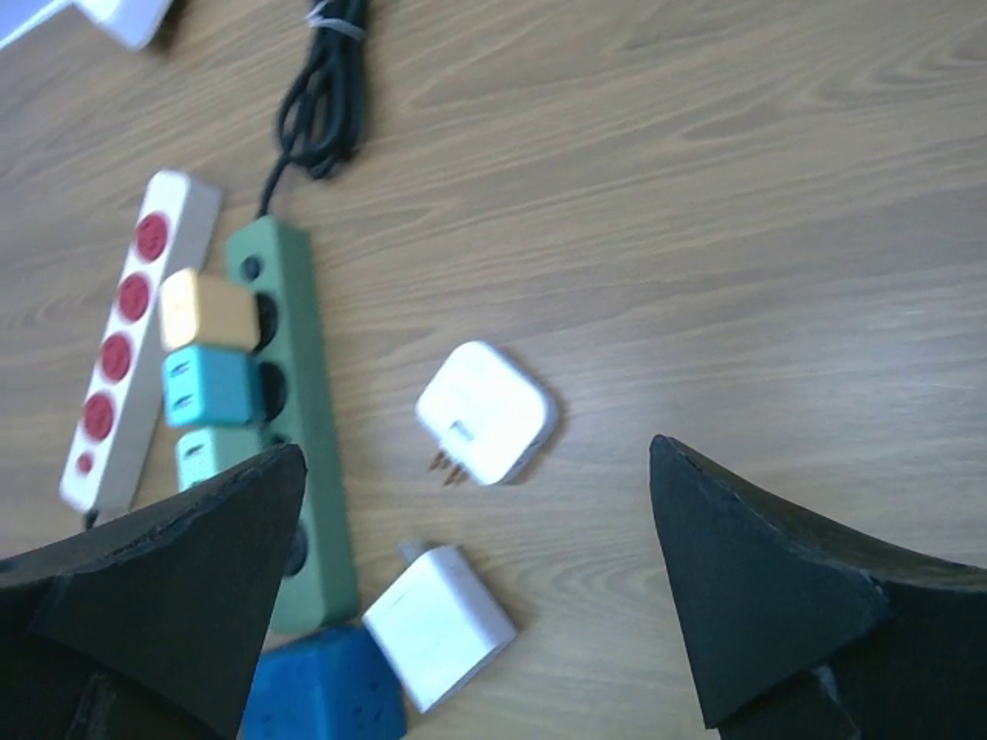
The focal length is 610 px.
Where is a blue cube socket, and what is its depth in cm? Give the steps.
Pixel: (210, 384)
Opposite edges: (211, 347), (213, 424)
Size in the image = √((213 − 211)² + (424 − 347)²) = 77 px
Real size ≈ 4.1 cm
Distance = focal length × real size / size in the image = 610 × 4.1 / 77 = 32.5 cm
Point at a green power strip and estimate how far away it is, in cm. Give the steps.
Pixel: (269, 258)
Opposite edges: (265, 216), (317, 628)
Size in the image = √((317 − 265)² + (628 − 216)²) = 415 px
Real size ≈ 24.4 cm
Distance = focal length × real size / size in the image = 610 × 24.4 / 415 = 35.9 cm
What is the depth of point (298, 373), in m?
0.35
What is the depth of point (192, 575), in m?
0.09
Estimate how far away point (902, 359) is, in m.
0.24
